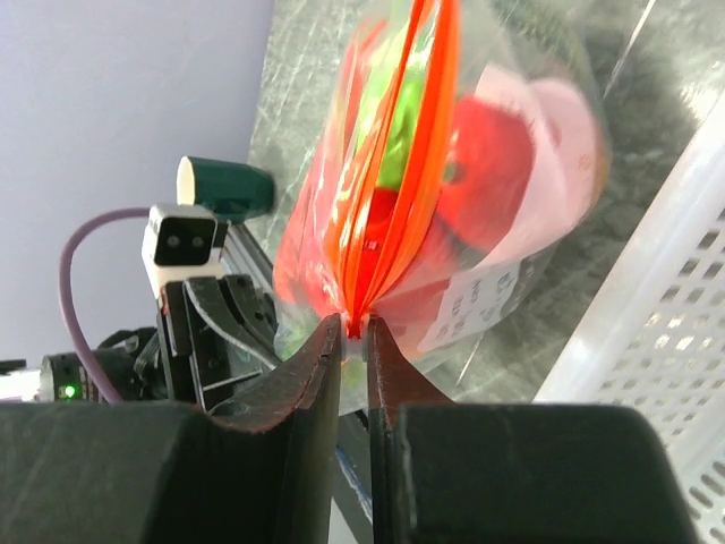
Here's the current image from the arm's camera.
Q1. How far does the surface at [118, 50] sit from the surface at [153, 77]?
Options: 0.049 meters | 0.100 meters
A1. 0.049 meters

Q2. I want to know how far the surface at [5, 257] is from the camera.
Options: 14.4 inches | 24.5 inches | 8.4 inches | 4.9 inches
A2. 24.5 inches

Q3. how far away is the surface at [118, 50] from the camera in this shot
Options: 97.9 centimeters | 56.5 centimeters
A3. 56.5 centimeters

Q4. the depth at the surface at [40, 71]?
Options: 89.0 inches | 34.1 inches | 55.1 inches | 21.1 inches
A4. 21.1 inches

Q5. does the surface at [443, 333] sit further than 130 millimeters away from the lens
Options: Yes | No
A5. Yes

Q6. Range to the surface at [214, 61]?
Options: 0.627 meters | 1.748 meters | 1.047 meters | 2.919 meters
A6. 0.627 meters

